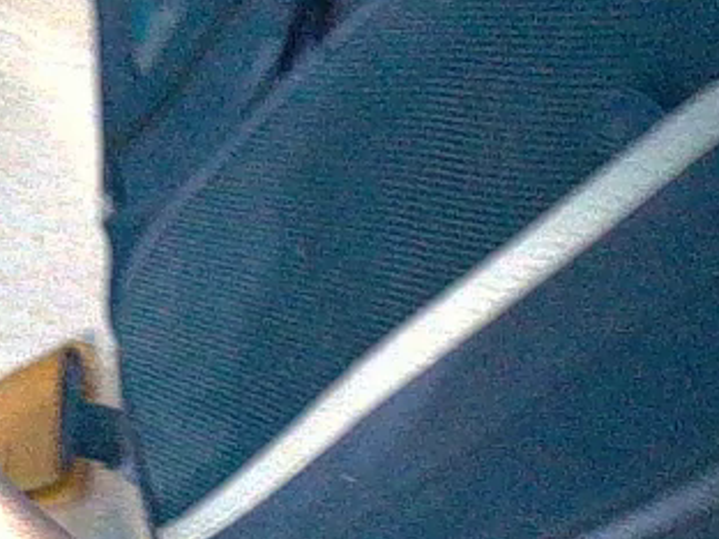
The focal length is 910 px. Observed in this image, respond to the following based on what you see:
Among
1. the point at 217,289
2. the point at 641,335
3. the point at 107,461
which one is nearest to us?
the point at 641,335

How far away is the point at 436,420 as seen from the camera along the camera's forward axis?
0.188m

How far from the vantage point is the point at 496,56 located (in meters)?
0.205

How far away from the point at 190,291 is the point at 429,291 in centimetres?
9.6

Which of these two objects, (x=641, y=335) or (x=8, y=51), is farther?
(x=8, y=51)

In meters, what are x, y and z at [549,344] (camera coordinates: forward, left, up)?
(0.172, -0.037, -0.015)

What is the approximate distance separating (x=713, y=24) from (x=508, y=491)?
3.74 inches

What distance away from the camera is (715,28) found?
169mm

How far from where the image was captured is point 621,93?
17.9 centimetres

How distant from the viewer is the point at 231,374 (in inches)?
9.76

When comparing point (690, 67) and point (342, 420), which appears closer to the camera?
point (690, 67)

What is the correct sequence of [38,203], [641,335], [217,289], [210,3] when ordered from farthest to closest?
[38,203] → [210,3] → [217,289] → [641,335]

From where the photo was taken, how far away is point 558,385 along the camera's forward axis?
16.9 cm

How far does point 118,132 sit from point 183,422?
146mm

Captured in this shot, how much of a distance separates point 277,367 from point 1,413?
11.77 inches

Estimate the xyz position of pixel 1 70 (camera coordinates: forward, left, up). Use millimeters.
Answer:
(638, 242, 133)

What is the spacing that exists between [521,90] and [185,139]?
0.153 metres

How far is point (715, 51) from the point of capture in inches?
6.59

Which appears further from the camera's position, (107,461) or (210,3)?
(107,461)

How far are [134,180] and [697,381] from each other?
24.2 centimetres

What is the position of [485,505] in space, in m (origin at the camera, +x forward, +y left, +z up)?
(0.175, -0.025, -0.047)

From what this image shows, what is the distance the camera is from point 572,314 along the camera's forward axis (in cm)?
17.0

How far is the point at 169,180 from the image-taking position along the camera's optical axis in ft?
1.048
